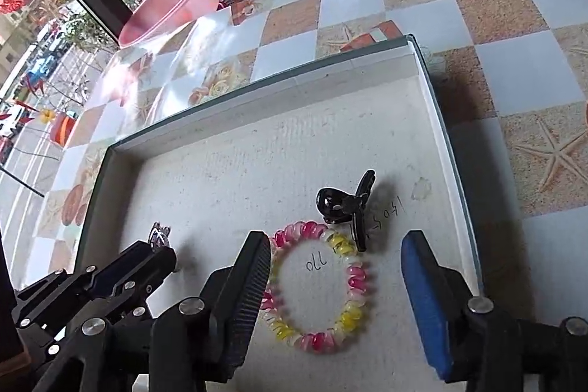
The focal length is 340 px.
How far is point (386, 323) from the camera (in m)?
0.153
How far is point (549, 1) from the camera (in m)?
0.216
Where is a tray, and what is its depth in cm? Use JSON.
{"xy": [242, 162], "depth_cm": 24.4}
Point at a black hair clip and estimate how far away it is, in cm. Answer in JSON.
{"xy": [338, 207], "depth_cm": 17.6}
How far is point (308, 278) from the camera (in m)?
0.179
